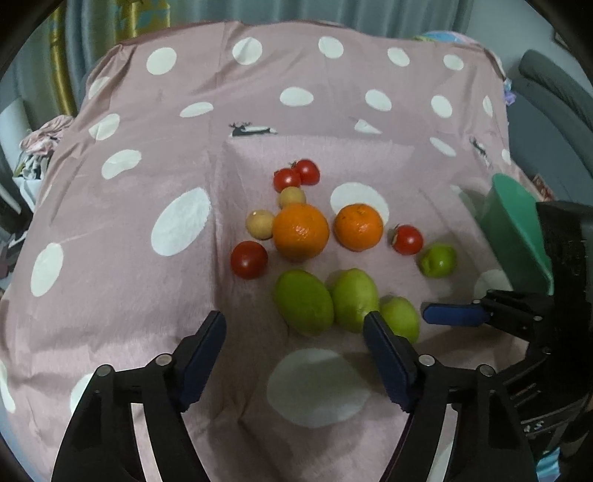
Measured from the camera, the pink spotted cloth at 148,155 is 25.7 centimetres away.
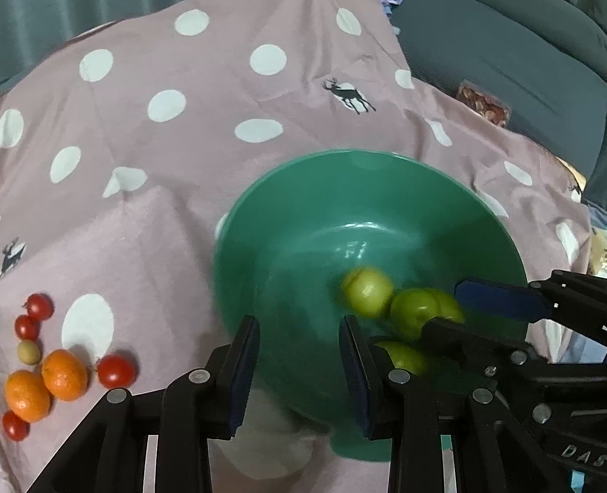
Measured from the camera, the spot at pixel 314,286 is 22.6 centimetres away.
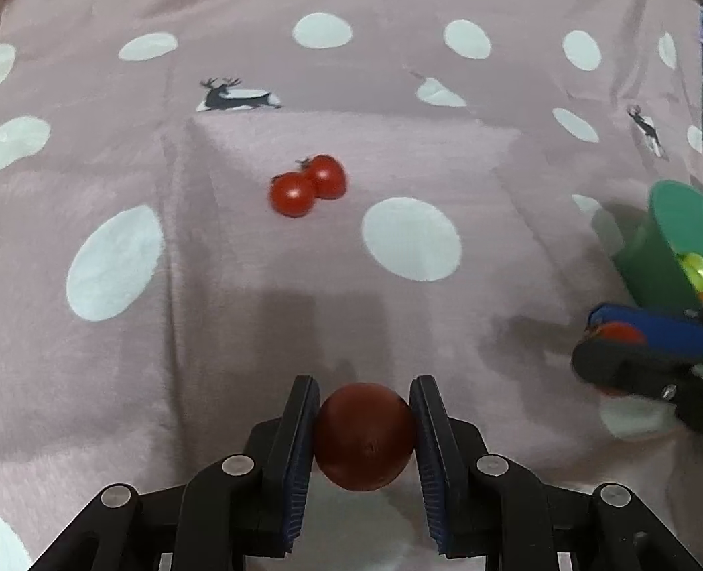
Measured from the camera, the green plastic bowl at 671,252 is 19.5 centimetres away.
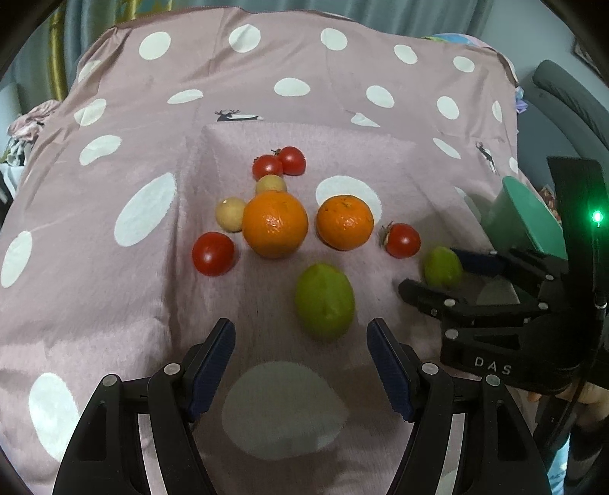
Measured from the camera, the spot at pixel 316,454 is 7.5 centimetres away.
